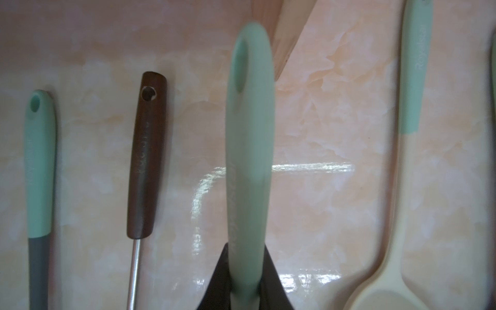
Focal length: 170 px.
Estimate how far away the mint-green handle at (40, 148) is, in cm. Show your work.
Physical span ≈ 10.8 cm
Endpoints: (40, 90), (40, 236)
Apparent span = 236 - 90 = 146 px
Depth = focal length * physical span / apparent span = 170 * 10.8 / 146 = 12.6 cm
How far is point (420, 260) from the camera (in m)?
0.15
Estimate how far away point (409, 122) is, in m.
0.14
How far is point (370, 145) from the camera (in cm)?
14.6
